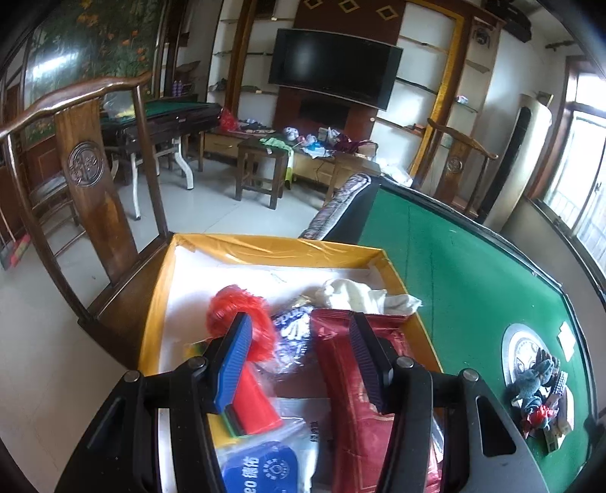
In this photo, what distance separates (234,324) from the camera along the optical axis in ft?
0.342

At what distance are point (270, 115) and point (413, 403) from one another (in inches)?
110.45

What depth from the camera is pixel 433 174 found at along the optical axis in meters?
1.970

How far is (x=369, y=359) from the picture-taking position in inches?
3.15

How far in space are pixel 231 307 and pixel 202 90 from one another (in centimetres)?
326.0

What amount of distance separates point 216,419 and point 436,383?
0.123 metres

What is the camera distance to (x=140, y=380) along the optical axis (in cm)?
6.0

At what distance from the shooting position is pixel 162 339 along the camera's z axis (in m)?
0.155

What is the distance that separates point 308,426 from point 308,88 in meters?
2.507

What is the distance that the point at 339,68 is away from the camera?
1631mm

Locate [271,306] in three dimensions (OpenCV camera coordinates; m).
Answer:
(-0.026, 0.045, 0.213)

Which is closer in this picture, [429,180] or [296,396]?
[296,396]

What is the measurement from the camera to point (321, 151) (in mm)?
2023

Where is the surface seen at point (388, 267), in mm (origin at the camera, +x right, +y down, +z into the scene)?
(99, 10, 249)

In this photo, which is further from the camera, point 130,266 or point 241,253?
point 130,266

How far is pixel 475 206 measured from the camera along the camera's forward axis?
5.597ft

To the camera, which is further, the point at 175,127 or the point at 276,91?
the point at 276,91

